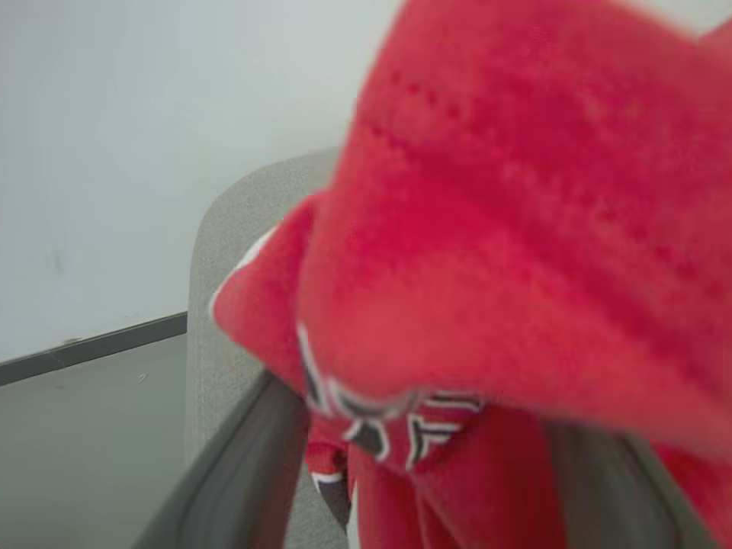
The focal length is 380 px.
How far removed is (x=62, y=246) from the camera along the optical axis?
50.1 centimetres

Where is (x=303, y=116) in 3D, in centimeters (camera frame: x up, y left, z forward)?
(17.4, 6.7, 42.5)

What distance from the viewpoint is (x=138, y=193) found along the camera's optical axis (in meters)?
0.464

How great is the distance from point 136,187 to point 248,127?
0.149 meters

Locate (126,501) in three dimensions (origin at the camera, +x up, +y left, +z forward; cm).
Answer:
(-27.5, 28.9, 48.3)

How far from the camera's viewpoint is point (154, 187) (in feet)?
1.515

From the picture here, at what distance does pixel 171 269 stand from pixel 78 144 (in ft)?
0.670

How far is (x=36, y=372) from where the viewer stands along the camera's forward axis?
581mm

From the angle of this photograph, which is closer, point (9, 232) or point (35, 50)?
point (35, 50)

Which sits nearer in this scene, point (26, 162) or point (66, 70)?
point (66, 70)

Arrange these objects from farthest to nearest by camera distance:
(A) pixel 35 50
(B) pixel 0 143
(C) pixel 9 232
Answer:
(C) pixel 9 232 > (B) pixel 0 143 > (A) pixel 35 50

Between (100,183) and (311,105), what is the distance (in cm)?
24.9

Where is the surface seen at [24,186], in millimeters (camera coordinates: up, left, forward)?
(94, 362, 430)

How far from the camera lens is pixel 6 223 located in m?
0.460

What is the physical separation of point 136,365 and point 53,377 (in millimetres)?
114

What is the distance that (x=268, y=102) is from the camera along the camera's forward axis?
16.06 inches

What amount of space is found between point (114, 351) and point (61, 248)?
6.71 inches

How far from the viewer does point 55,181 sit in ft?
1.423

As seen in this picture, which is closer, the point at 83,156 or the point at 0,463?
the point at 83,156

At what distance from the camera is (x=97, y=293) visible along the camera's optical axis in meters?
0.573

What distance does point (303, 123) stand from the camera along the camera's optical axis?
0.433 metres

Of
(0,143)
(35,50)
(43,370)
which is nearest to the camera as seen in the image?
(35,50)

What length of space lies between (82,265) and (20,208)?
4.06 inches
